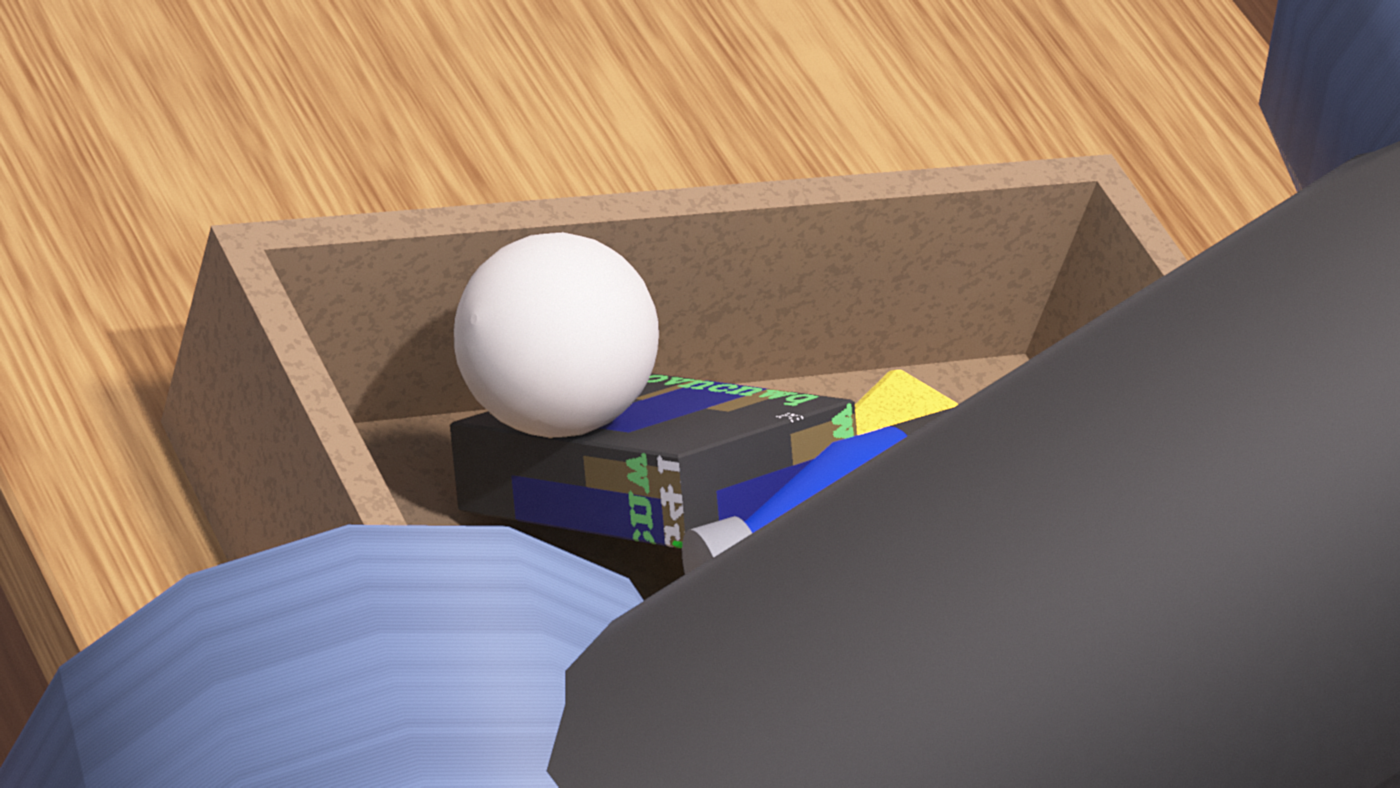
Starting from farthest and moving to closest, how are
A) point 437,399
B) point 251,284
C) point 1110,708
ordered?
point 437,399 > point 251,284 > point 1110,708

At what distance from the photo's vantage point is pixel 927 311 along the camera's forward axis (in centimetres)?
138.3

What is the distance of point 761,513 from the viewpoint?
121.1 centimetres

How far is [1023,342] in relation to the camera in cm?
141.4

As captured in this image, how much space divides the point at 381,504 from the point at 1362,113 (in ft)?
1.852

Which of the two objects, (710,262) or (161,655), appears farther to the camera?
(710,262)

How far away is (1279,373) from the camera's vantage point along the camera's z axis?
60.7 cm

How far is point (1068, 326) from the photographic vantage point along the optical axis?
1395 mm

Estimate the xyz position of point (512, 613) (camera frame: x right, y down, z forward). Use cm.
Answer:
(-2.6, 3.0, 61.6)

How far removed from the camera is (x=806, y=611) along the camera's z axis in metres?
0.601

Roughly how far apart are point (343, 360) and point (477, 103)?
18.0 cm

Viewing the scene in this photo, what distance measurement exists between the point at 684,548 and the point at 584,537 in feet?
0.286

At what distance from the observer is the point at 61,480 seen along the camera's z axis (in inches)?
49.71

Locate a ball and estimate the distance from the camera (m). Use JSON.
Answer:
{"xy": [556, 335], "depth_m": 1.215}

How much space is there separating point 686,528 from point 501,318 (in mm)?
76

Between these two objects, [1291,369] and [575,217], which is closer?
[1291,369]

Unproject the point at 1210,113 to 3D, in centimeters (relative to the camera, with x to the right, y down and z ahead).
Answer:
(17.7, -9.7, 155.2)

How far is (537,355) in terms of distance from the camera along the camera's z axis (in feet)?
3.990
